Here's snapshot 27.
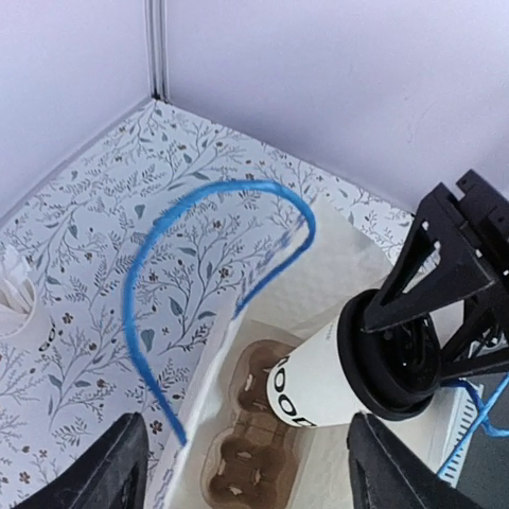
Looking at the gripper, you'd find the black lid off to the right in this shot.
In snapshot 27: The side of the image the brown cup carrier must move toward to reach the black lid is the right.
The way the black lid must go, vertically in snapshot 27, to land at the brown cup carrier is down.
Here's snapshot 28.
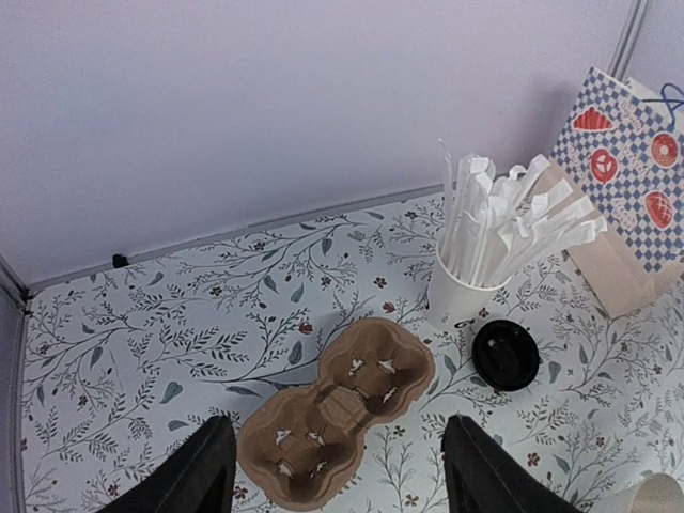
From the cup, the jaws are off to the left as seen in the photo.
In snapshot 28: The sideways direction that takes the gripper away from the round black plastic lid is left.
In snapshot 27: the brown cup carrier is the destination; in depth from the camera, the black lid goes farther
